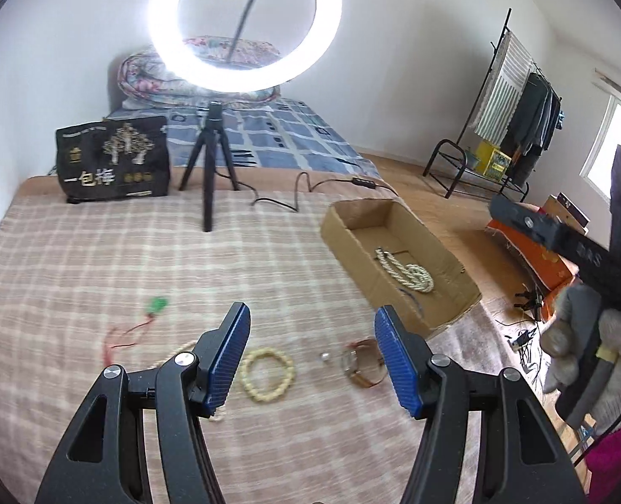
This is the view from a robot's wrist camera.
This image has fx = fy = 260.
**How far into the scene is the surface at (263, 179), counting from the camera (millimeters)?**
From the lens, the surface at (263, 179) is about 542 mm away.

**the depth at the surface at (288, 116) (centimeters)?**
The surface at (288, 116) is at a depth of 106.7 cm.

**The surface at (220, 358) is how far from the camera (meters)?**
Along the camera's viewing axis, the surface at (220, 358) is 0.079 m out.

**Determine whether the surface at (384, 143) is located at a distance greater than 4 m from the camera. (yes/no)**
No.

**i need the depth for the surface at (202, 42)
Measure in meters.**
The z-distance from the camera to the surface at (202, 42) is 0.705 m.

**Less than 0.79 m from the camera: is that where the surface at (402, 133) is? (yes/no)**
No.

